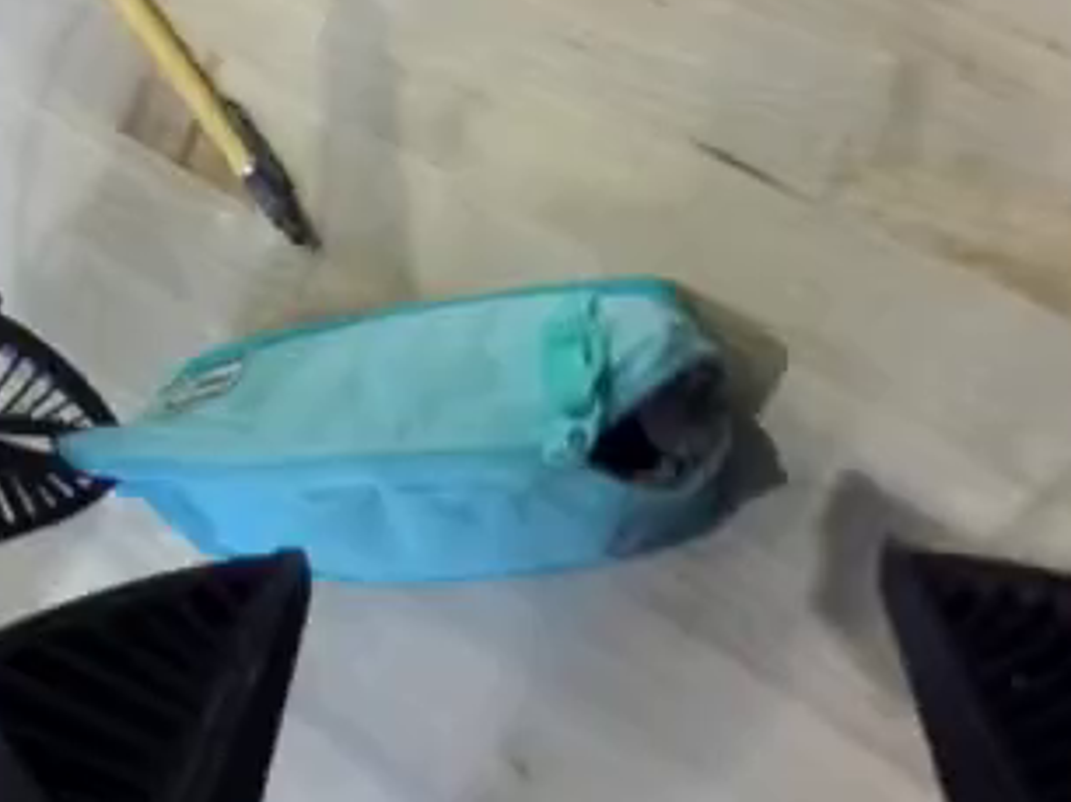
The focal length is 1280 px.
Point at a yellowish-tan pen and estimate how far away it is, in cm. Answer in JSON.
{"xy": [218, 113], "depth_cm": 47.6}
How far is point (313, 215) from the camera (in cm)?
46.7
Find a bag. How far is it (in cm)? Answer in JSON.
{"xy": [460, 436], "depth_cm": 33.9}
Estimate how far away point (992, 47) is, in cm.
35.3
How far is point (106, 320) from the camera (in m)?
0.519
